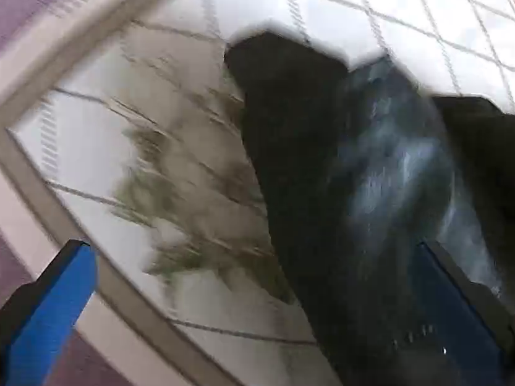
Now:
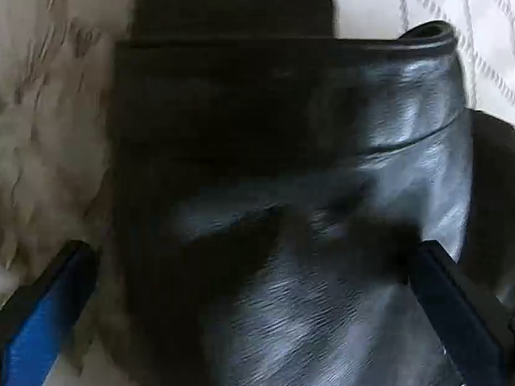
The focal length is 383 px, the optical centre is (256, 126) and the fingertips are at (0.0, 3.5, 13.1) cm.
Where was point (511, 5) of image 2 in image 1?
out of view
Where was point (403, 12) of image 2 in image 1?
[378, 38]
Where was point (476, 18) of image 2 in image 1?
[439, 15]
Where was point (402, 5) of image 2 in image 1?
[376, 34]
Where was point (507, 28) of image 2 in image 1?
[470, 11]
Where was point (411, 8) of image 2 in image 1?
[386, 31]
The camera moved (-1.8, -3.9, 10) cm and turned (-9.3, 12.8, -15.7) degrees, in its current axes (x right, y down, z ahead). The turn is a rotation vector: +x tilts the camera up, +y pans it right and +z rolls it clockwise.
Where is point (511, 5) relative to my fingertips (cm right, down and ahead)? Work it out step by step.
Same point in image 1: out of view, so can't triangulate
Depth by eye ≈ 21.1 cm
Right of the camera ≈ 17.6 cm
Down from the camera ≈ -8.4 cm
From the fingertips = (right, down, depth) - fingertips = (17.6, -8.4, 21.1) - (0.0, 3.5, 13.1) = (17.6, -11.9, 8.0) cm
Between the fingers? no
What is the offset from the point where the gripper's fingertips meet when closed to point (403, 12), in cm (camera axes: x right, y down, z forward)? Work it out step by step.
Same point in image 1: (378, 38)
Lens distortion: large, but it has little effect on this depth
Without the rotation = (378, 38) rotated by (9.3, -12.8, 15.7) degrees = (320, 2)
Parallax in x = 320 - 403 = -83 px
Pixels from centre = 320 - 256 = 64 px
Depth = (focal length · move right - pixels from centre · move ahead) / parallax = (383 · (-1.8) - 64 · 10) / (-83) = (-689.4 - 640) / (-83) = -1329.4 / (-83) = 16.0 cm
Right of the camera ≈ 6.7 cm
Down from the camera ≈ -5.2 cm
From the fingertips = (right, down, depth) - fingertips = (6.7, -5.2, 16.0) - (0.0, 3.5, 13.1) = (6.7, -8.7, 2.9) cm
Between the fingers? no
